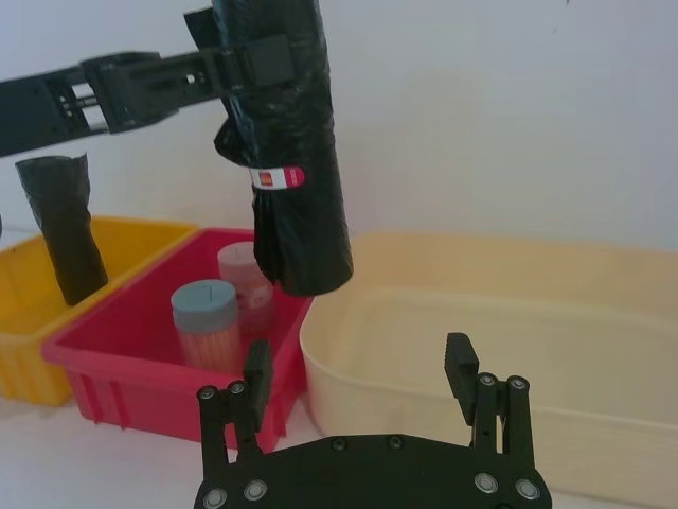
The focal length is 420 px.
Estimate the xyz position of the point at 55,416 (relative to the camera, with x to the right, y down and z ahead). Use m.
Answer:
(-0.226, 0.128, 0.326)

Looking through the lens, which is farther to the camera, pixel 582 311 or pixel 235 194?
pixel 235 194

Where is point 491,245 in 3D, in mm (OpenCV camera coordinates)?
(158, -10, 439)

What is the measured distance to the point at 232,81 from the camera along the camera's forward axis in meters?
0.168

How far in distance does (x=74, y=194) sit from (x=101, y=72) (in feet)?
0.954

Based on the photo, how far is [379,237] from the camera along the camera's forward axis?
1.522 feet

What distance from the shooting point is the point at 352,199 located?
0.518 m

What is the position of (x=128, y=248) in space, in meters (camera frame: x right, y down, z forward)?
(-0.270, -0.008, 0.527)

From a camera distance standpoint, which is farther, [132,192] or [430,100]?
[132,192]

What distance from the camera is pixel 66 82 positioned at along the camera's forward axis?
151 millimetres

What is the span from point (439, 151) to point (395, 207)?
0.084m

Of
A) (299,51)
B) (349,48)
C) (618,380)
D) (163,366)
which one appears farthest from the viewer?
(349,48)

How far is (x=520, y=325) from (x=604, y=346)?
0.243 feet

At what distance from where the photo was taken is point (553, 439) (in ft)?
0.785

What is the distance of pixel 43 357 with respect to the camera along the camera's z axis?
0.286m

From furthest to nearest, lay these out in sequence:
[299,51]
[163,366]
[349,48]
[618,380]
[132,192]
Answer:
[132,192]
[349,48]
[618,380]
[163,366]
[299,51]

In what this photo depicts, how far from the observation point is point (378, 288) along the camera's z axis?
470 mm

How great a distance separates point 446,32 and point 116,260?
47.6cm

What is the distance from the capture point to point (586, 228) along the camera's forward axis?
456mm

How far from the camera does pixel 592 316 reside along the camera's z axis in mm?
421

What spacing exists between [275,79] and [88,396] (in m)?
0.265

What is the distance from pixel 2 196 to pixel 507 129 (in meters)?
0.709

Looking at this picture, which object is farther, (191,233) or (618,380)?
(191,233)
